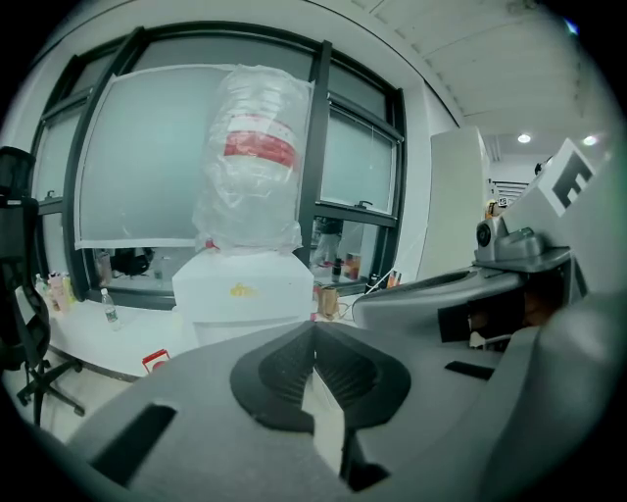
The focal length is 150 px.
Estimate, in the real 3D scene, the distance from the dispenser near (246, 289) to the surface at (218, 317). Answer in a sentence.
That's roughly 3in.
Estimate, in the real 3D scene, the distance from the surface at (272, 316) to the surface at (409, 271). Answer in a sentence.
That's roughly 47in.
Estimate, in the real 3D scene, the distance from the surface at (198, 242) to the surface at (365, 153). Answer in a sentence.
That's roughly 49in.
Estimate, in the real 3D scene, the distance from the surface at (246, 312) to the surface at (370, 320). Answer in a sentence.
That's roughly 11in.
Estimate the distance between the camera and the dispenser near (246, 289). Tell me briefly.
Close to 11in.
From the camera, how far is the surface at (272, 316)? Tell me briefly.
About 12in from the camera.
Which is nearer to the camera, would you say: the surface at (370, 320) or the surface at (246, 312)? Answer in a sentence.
The surface at (370, 320) is closer.
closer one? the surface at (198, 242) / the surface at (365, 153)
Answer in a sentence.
The surface at (198, 242) is nearer the lens.
